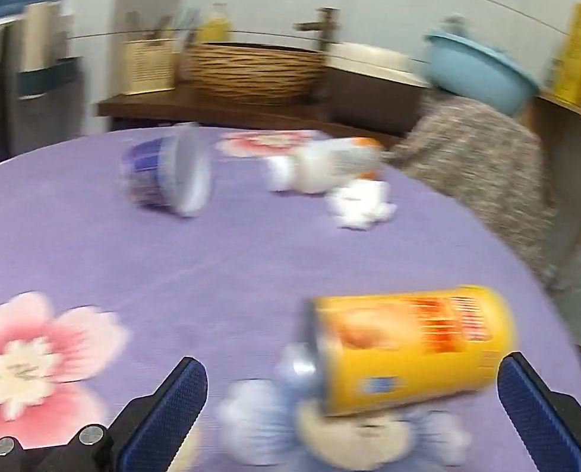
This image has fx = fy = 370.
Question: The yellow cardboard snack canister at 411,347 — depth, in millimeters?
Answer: 164 millimeters.

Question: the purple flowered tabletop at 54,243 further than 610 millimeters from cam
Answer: No.

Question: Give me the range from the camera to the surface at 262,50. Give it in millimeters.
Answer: 759 millimeters.

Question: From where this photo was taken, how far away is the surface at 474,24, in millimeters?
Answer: 959 millimeters.

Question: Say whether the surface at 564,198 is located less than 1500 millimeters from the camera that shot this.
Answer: Yes.

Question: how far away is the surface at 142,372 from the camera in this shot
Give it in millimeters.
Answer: 200 millimeters.

